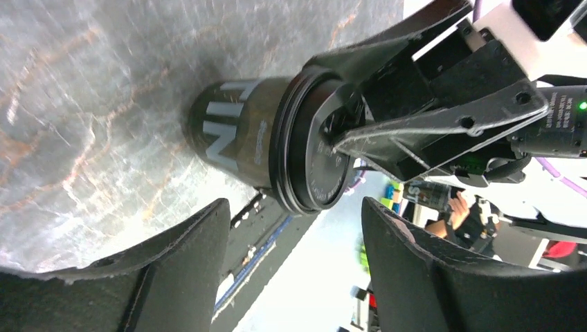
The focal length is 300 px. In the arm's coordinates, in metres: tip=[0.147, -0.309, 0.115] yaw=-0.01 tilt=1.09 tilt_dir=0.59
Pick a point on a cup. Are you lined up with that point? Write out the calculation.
Cup: pixel (232, 131)
Where the gripper would land if lowered straight down: (280, 200)
Gap right in the image ≈ 0.011 m (measured in the arm's xy plane; from this camera angle, the point appears left of the landing spot)
Gap up in the image ≈ 0.029 m
Image right, in the arm's axes = (cos(yaw), sin(yaw)) = (cos(-0.01), sin(-0.01)) = (1.000, -0.010)
Image up, in the arm's axes = (-sin(yaw), cos(yaw)) = (0.010, 1.000)
Move = gap right × image right + gap up × image up = 0.011 × (1.000, -0.010) + 0.029 × (0.010, 1.000) = (0.011, 0.029) m
New position = tip + move = (0.147, -0.309) + (0.011, 0.029) = (0.158, -0.280) m
Distance to move = √(0.011² + 0.029²) = 0.031 m
Lined up (within 0.02 m)? 0.031 ≥ 0.02, so no
